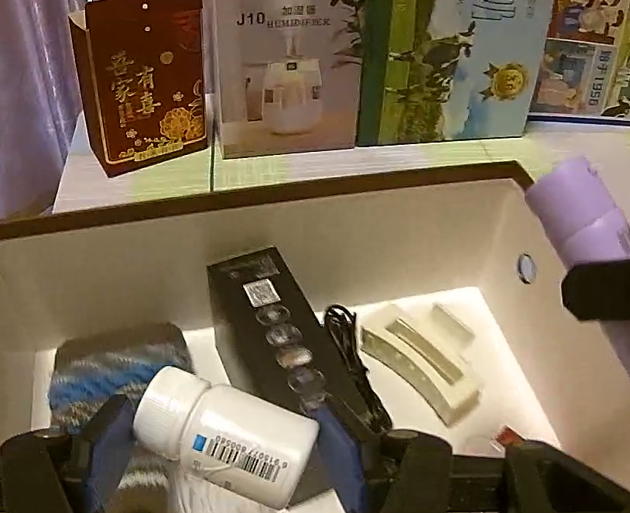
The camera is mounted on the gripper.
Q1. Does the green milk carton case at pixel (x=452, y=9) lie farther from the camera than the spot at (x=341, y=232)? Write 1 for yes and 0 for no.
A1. 1

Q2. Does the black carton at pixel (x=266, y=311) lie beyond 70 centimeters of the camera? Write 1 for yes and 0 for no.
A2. 0

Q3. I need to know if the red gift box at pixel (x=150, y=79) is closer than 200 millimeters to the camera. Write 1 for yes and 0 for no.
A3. 0

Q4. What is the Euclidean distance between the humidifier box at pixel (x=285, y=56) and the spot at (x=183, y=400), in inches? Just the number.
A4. 16.2

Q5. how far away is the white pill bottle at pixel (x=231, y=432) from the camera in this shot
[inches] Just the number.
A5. 5.4

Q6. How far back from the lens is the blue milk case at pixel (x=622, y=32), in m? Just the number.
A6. 0.581

